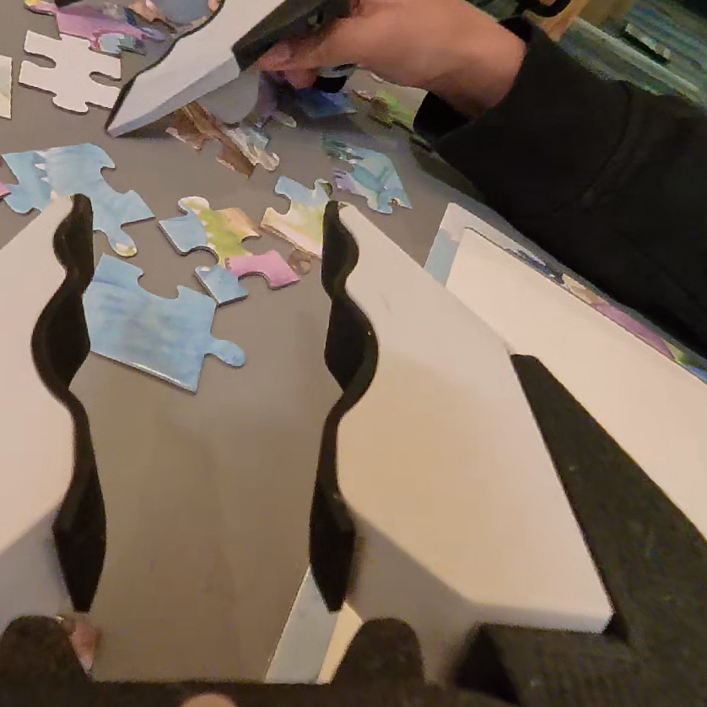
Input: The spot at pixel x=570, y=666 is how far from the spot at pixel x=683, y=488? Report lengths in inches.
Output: 11.8 in
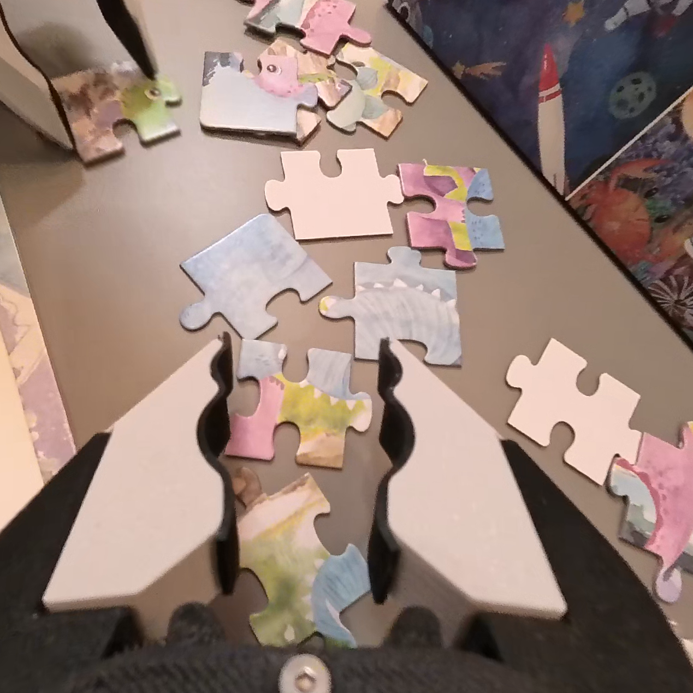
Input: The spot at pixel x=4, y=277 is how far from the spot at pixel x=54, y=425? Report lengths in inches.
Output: 2.5 in
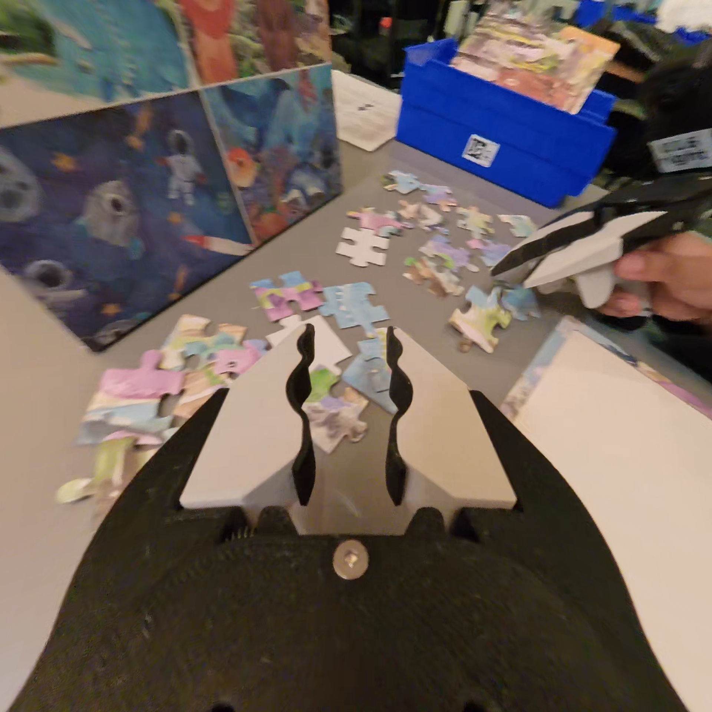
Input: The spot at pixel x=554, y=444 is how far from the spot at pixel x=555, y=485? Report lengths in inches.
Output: 7.2 in
